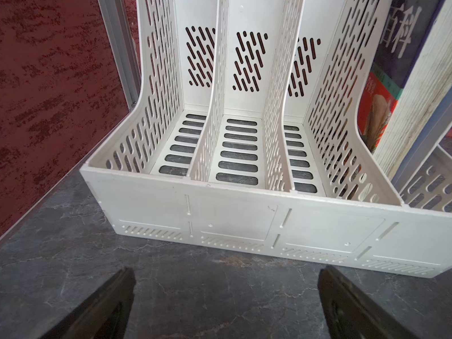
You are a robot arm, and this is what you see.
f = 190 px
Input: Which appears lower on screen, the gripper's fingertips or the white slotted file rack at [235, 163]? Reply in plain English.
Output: The gripper's fingertips are lower in the shot.
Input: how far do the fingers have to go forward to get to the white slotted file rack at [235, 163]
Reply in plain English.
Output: It's 0.195 metres.
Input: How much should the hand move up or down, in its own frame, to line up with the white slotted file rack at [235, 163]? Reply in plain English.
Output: Move 0.036 metres down.
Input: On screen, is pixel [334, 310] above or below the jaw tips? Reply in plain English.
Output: In the image, pixel [334, 310] is below the jaw tips.
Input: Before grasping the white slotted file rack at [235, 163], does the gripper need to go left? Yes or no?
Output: no
